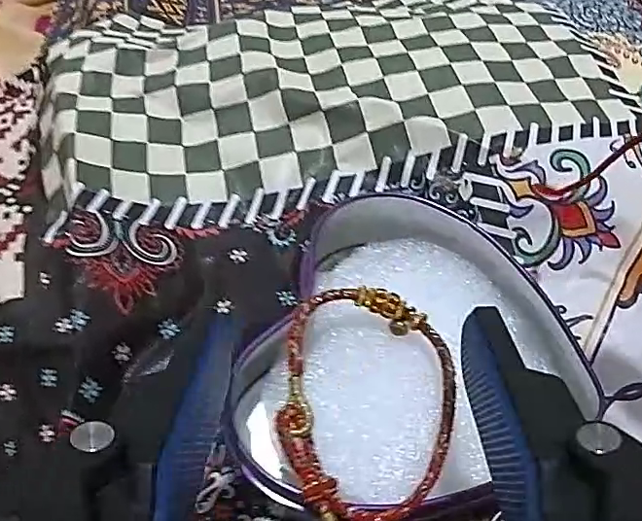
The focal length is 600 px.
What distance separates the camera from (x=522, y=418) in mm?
89

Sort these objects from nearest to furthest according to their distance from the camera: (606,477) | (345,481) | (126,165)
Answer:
(606,477), (345,481), (126,165)

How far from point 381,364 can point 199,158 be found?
4.59 inches

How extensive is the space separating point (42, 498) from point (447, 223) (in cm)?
14.5

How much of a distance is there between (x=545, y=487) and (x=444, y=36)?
0.225 m

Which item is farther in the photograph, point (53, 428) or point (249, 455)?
point (53, 428)

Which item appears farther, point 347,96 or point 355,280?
point 347,96

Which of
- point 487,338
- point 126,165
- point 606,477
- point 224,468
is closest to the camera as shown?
point 606,477

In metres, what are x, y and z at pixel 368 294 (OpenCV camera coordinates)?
(0.014, 0.010, 0.174)

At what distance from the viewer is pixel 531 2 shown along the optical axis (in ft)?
0.947

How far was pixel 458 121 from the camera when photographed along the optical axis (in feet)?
0.728

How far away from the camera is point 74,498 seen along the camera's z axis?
0.070 m

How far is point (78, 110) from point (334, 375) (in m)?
0.149

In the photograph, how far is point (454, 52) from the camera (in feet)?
0.803

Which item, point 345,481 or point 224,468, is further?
point 224,468

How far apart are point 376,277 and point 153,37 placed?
0.169 m

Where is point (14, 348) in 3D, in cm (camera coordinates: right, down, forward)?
(-10.2, 3.2, 18.1)

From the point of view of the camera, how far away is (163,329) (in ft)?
0.625

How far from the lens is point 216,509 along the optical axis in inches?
6.16

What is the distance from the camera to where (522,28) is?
0.261m

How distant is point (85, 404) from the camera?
0.166m

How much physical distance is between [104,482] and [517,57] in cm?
23.9

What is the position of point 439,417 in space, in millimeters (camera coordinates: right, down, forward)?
(31, 42, 153)
